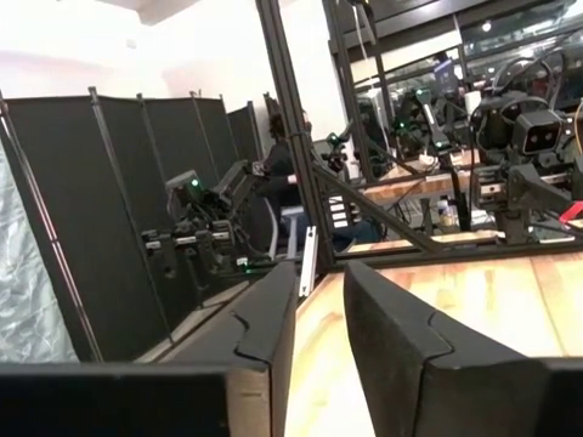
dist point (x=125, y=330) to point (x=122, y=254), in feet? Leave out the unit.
1.6
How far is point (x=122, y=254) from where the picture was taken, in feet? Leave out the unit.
8.2
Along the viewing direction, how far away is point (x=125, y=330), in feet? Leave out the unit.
8.0
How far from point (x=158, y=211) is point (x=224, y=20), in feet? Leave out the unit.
7.4
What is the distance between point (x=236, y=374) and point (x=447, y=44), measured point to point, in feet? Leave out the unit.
16.9
